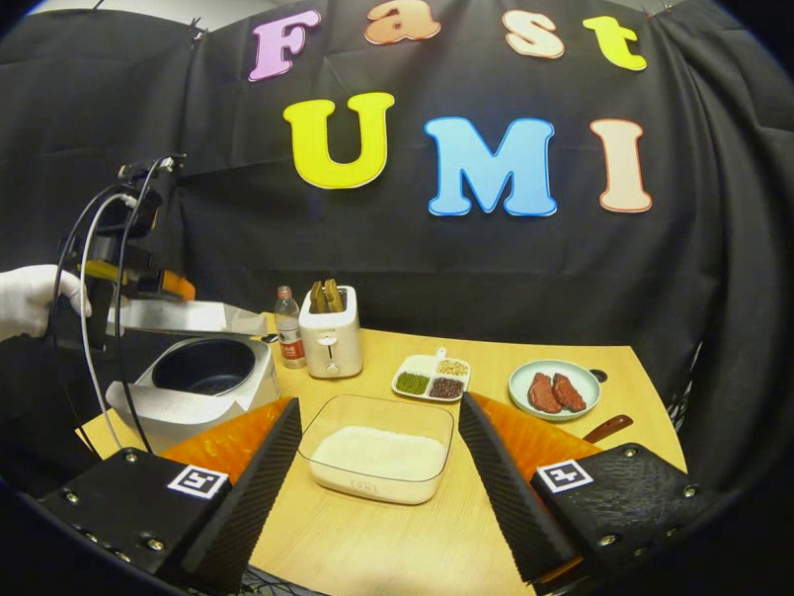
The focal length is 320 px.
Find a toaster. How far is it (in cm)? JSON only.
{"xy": [328, 329], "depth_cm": 61.0}
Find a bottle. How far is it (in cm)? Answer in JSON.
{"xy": [288, 309], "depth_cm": 65.9}
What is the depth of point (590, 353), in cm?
64.6
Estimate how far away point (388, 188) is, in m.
0.825
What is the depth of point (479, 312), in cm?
84.5
